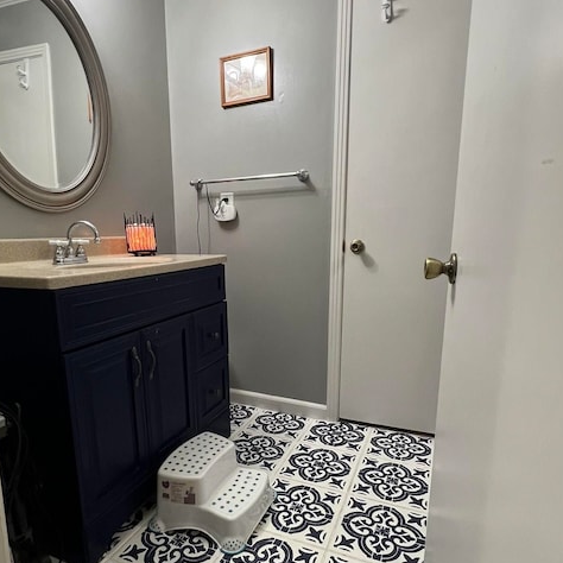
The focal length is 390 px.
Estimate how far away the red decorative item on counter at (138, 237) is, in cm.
182.3
